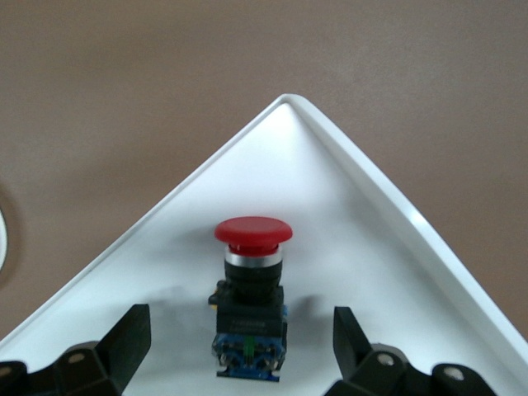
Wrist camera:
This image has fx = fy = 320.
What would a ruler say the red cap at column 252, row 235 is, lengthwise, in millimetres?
about 39 mm
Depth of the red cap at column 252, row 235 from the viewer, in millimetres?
about 157 mm
